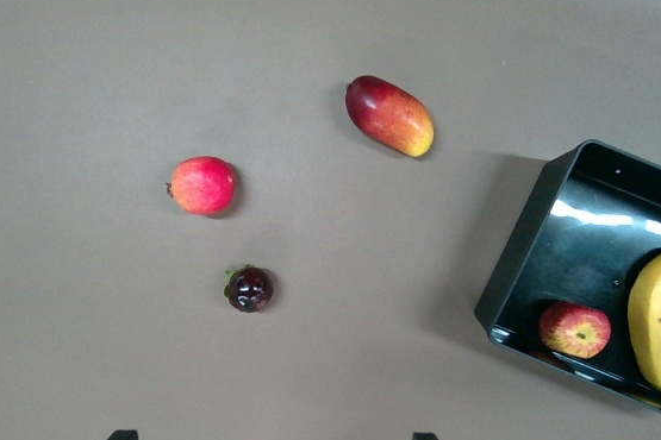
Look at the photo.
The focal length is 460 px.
Exchanging the apple with the dark round fruit seen at [249, 289], does the apple travel toward the image's right or left side? Format: JSON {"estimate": "left"}
Drawing a vertical line through the apple, how many of the dark round fruit seen at [249, 289] and the apple lie strictly to its left in the picture: one or none? Format: JSON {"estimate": "one"}
If a robot mixed up left and right and fetched what it thought was the left one of the oblong red-and-yellow fruit seen at [390, 114] and the banana in this image, which would it bring, the banana or the oblong red-and-yellow fruit seen at [390, 114]? Format: JSON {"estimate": "the banana"}
Wedging a spacer between the pinkish-red round fruit seen at [201, 184] and the oblong red-and-yellow fruit seen at [390, 114], should it be placed just right or left of the pinkish-red round fruit seen at [201, 184] in the image? Format: JSON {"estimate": "right"}
Swiping on a touchscreen showing this image from the pinkish-red round fruit seen at [201, 184] straight over to the banana, would the swipe go left or right? Format: JSON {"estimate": "right"}
Sorting by position in the frame with the highest in the image listed first, which of the oblong red-and-yellow fruit seen at [390, 114] or the banana comes first? Format: JSON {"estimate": "the oblong red-and-yellow fruit"}
